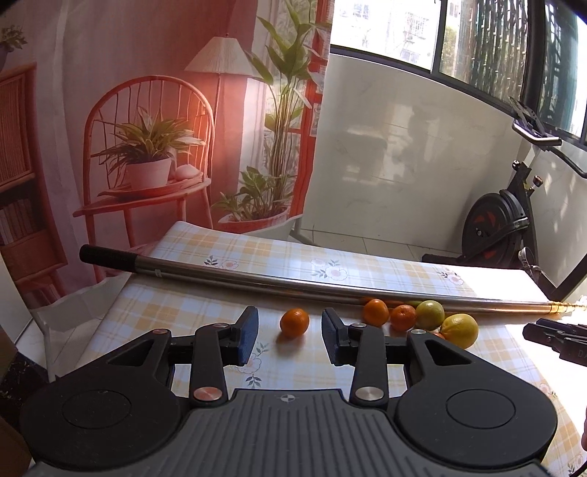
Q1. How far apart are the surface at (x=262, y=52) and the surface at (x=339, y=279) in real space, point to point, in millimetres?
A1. About 775 millimetres.

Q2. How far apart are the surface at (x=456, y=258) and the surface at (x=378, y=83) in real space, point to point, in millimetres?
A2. About 1052 millimetres.

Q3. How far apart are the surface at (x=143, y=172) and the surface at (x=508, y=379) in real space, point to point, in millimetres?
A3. About 848 millimetres.

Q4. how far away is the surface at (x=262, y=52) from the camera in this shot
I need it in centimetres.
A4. About 73.9 centimetres.

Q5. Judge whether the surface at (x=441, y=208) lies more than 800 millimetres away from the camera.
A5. Yes.

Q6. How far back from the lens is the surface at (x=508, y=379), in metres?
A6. About 0.053 metres.

